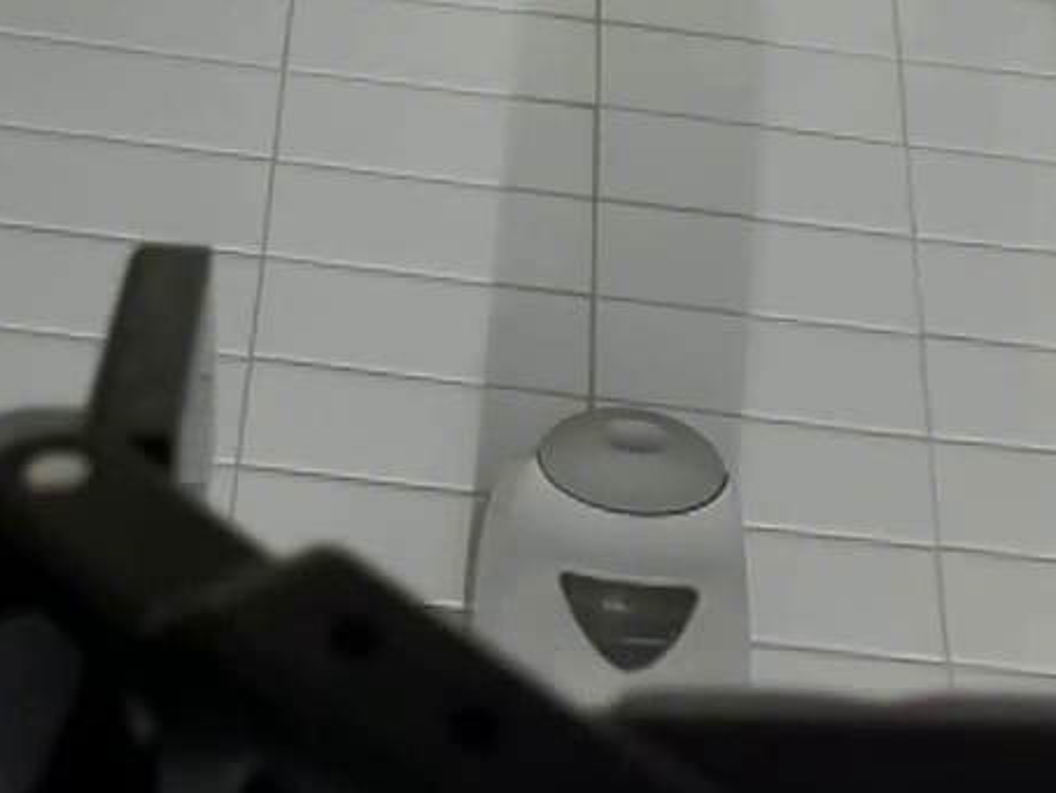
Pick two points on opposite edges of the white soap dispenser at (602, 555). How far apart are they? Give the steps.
True span ~ 15.0 cm
Edges: (471, 563), (741, 547)
Span in the image = sqrt((741 - 471)**2 + (563 - 547)**2) = 270 px
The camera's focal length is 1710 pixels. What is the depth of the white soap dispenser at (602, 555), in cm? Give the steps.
Depth = focal length * true span / span in the image = 1710 * 15.0 / 270 = 95.0 cm
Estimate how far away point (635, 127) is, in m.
1.210
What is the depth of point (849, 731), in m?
0.094
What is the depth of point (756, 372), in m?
1.111
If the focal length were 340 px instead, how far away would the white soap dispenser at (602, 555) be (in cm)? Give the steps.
Depth = focal length * true span / span in the image = 340 * 15.0 / 270 = 18.9 cm
